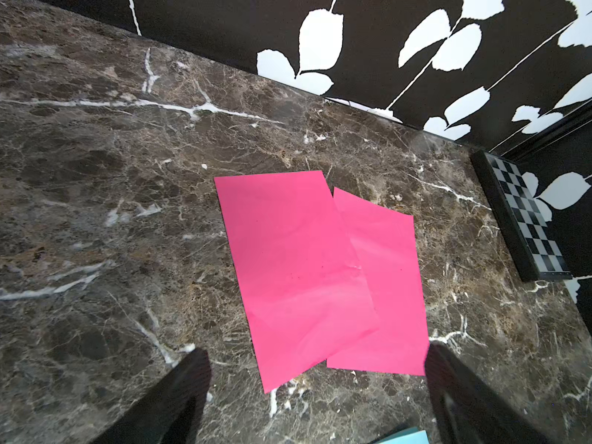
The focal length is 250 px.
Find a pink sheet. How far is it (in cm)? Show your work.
Pixel: (391, 350)
Endpoints: (377, 371), (383, 207)
Apparent size = √((383 - 377)² + (371 - 207)²) = 164 px
True size ≈ 20.9 cm
Distance = focal length × true size / apparent size = 250 × 20.9 / 164 = 31.9 cm
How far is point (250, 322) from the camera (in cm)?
23.8
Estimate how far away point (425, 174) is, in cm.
48.4
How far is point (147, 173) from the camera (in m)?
0.253
